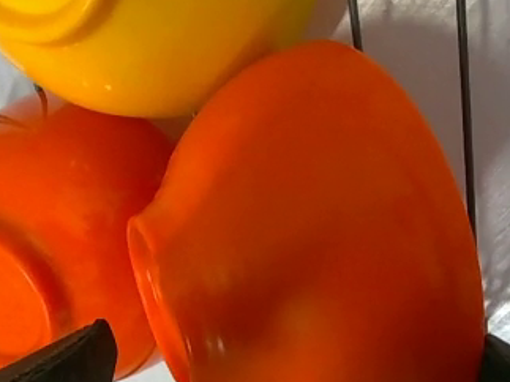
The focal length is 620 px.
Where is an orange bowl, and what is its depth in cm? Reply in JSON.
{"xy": [305, 259], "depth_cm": 13.2}
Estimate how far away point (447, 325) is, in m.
0.13
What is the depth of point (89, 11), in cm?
13.9
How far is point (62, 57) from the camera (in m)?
0.15
